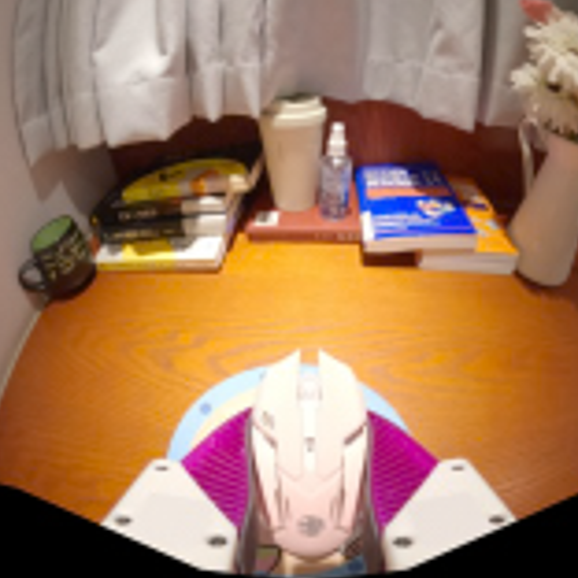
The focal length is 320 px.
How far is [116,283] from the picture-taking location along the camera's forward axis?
0.427 m

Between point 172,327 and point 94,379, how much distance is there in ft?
0.385

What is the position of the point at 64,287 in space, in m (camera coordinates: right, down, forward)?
(-0.327, -0.002, 0.388)

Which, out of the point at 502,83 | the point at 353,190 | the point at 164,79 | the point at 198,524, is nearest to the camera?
the point at 198,524

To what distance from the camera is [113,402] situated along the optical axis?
0.297 m

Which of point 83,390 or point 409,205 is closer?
point 83,390

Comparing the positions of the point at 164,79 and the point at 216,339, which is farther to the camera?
the point at 216,339

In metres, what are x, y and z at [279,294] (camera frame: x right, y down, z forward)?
(-0.011, 0.007, 0.391)

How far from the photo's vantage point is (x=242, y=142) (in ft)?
1.687

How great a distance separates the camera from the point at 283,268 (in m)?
0.421

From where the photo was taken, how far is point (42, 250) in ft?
1.128

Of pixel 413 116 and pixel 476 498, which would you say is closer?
pixel 476 498

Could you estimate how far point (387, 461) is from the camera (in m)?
0.101

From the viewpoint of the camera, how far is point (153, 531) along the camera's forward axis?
0.204 ft

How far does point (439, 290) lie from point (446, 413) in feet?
0.538

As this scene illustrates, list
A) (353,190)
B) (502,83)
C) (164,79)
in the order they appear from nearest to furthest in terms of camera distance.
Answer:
(164,79)
(502,83)
(353,190)

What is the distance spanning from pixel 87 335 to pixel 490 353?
0.491 metres

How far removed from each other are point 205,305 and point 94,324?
0.529 ft

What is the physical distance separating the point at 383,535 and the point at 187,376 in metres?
0.287

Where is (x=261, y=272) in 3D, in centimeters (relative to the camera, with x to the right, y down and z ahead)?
(-3.6, -2.2, 42.0)

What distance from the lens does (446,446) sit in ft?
0.794

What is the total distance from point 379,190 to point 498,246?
192 mm

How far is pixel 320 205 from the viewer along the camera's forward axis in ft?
1.479
